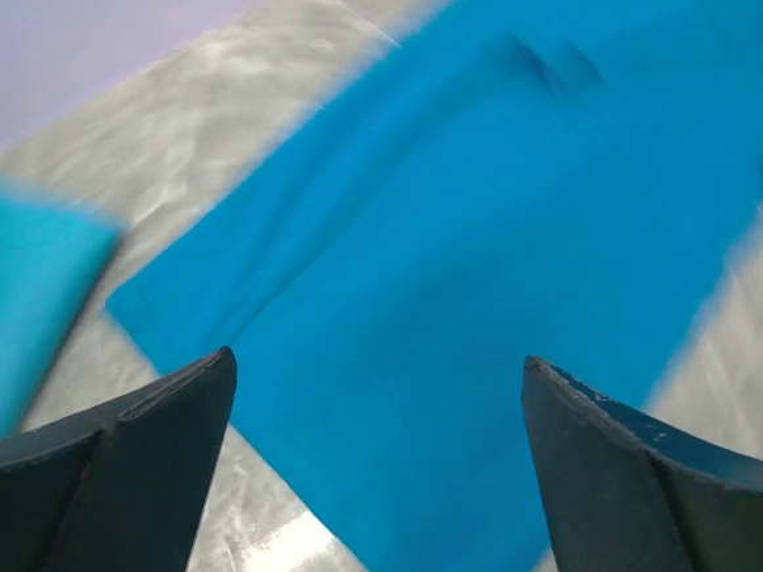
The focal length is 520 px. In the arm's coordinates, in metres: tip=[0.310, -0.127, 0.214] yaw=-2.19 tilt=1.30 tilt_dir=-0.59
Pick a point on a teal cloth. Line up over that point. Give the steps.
Teal cloth: pixel (45, 252)
Spot straight below the gripper: (429, 456)
Offset right in the picture ≈ -0.289 m
Offset up in the picture ≈ 0.147 m
Picture right, in the arm's axes = (cos(yaw), sin(yaw)) = (cos(-2.19), sin(-2.19)) = (-0.580, -0.814)
Picture up, in the arm's axes = (-sin(yaw), cos(yaw)) = (0.814, -0.580)
Move = offset right * picture right + offset up * picture up = -0.289 * (-0.580, -0.814) + 0.147 * (0.814, -0.580) = (0.287, 0.150) m
Target = tip + move = (0.310, -0.127) + (0.287, 0.150) = (0.597, 0.023) m
Length of the move = sqrt(0.287^2 + 0.150^2) = 0.324 m
Lined up before the move (within 0.02 m)? 0.324 >= 0.02, so no
